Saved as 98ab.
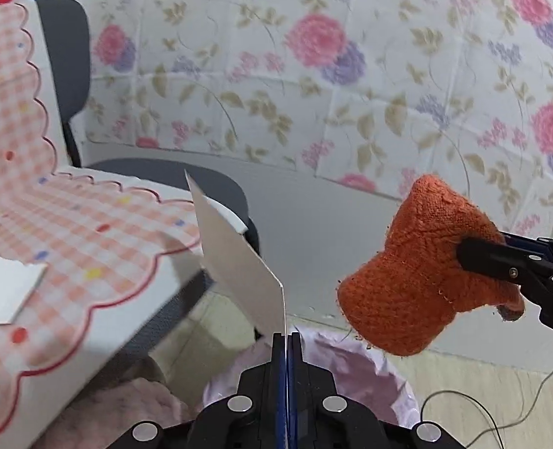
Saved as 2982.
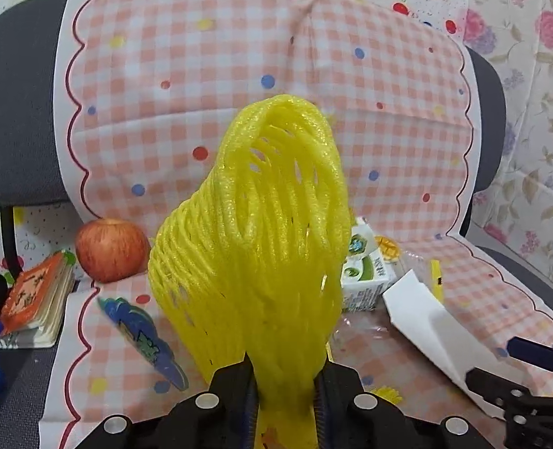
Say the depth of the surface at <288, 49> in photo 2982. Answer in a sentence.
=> It's about 28.4 cm away.
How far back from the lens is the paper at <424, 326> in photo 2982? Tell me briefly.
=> Approximately 22.3 cm.
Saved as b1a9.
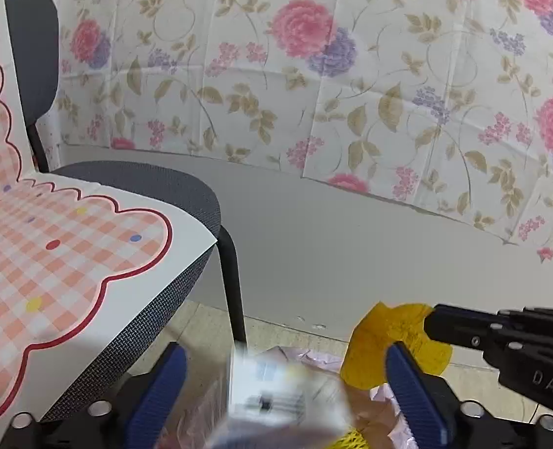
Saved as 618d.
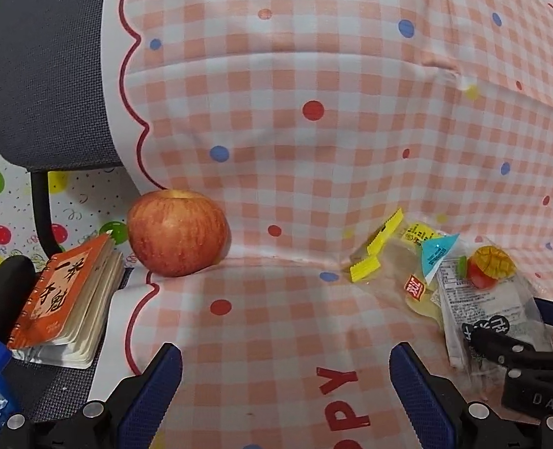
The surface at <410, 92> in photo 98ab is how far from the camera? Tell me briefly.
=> Estimated at 48.1 cm.
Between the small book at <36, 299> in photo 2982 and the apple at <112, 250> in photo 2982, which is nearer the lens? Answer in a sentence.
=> The small book is nearer the lens.
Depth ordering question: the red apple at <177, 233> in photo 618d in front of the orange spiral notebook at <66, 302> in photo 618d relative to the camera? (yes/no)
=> No
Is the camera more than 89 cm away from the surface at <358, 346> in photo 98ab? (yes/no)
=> No
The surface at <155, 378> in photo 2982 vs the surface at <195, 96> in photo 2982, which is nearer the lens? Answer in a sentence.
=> The surface at <155, 378> in photo 2982 sits closer.
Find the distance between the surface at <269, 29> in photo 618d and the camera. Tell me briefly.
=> Maybe 18.0 cm.
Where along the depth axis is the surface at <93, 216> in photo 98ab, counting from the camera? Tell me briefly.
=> Estimated at 29.5 cm.
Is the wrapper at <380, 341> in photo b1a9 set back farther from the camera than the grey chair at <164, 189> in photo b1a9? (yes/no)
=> No
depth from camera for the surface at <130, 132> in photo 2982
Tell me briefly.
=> Looks like 26.8 cm.
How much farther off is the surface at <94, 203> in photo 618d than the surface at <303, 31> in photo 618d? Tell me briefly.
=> About 20.2 cm further away.
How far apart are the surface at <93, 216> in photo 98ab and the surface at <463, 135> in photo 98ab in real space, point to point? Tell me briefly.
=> ~60.8 cm
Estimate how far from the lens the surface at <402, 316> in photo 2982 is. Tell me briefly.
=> Close to 22.4 cm.
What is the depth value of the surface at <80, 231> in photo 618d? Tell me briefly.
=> Close to 39.7 cm.
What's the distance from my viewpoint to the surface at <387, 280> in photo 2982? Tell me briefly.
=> 22.6 cm, roughly.
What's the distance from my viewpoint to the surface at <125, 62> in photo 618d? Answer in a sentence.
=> It's roughly 18.2 cm from the lens.
